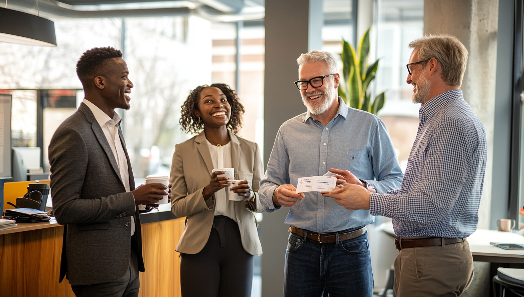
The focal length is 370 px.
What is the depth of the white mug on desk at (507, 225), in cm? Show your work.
Edges: (496, 224), (515, 224)
Actual span ≈ 16.1 cm
Span in pixels = 515 − 496 = 19 px
Distance = focal length × actual span ÷ span in pixels = 370 × 16.1 ÷ 19 = 313.5 cm
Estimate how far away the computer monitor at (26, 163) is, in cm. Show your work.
Edges: (25, 147), (25, 181)
Actual span ≈ 35.4 cm
Span in pixels = 181 − 147 = 34 px
Distance = focal length × actual span ÷ span in pixels = 370 × 35.4 ÷ 34 = 385.2 cm
